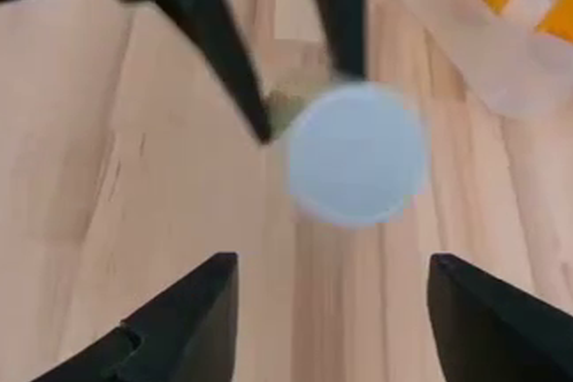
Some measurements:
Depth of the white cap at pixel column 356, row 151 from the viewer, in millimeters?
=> 107 millimeters
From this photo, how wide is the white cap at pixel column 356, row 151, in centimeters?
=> 2.6 centimeters
